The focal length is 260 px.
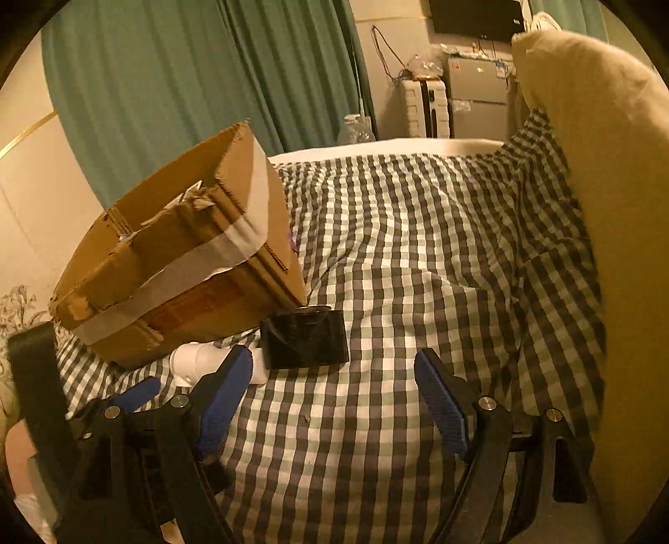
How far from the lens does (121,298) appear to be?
160mm

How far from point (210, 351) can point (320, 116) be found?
2128mm

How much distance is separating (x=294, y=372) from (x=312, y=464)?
84mm

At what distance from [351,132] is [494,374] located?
1.555 meters

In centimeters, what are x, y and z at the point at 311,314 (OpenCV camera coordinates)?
(-1.8, 2.5, 19.8)

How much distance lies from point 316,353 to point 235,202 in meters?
0.128

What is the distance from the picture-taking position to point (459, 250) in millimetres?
236

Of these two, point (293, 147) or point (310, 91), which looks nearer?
point (310, 91)

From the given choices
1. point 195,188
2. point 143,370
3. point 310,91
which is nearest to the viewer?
point 143,370

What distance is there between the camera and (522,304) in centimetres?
16.8

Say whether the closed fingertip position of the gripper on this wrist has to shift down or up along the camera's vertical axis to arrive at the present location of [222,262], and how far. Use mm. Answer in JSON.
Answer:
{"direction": "up", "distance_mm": 50}

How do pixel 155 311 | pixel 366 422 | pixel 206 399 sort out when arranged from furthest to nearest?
pixel 155 311 > pixel 366 422 > pixel 206 399

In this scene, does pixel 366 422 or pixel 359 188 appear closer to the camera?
pixel 366 422

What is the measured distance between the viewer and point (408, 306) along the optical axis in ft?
0.707

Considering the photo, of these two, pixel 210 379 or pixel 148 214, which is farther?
pixel 148 214

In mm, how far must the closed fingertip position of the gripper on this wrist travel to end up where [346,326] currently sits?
98

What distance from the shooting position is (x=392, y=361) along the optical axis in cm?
19.7

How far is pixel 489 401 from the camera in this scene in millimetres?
70

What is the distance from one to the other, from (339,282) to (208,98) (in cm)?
172.0

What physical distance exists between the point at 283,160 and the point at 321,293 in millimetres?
372

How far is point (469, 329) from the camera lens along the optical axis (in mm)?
188

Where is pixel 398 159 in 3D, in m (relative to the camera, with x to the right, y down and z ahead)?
(0.101, -0.190, 0.364)

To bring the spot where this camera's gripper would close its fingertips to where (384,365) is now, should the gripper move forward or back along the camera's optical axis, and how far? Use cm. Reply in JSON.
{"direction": "forward", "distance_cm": 6.7}

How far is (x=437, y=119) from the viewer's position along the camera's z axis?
127.1 centimetres

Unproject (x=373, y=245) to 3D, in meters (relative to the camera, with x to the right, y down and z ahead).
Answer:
(0.042, -0.039, 0.276)

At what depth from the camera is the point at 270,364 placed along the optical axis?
0.205 meters

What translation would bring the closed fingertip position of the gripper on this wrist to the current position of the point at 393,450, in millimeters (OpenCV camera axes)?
(40, 80, 18)
